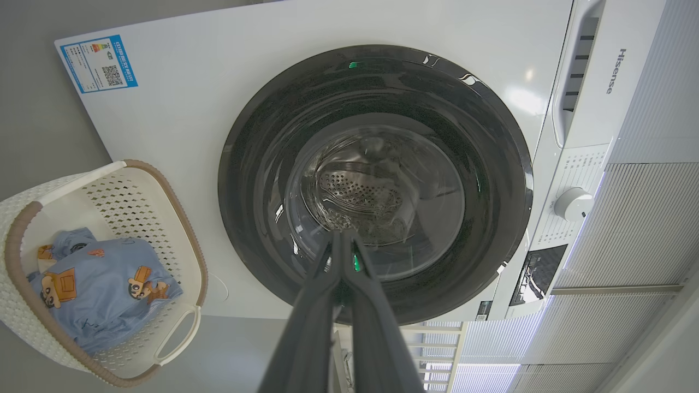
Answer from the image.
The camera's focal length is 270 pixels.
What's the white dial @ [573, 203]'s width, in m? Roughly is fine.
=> 0.05 m
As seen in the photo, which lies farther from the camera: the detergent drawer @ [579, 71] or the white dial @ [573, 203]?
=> the white dial
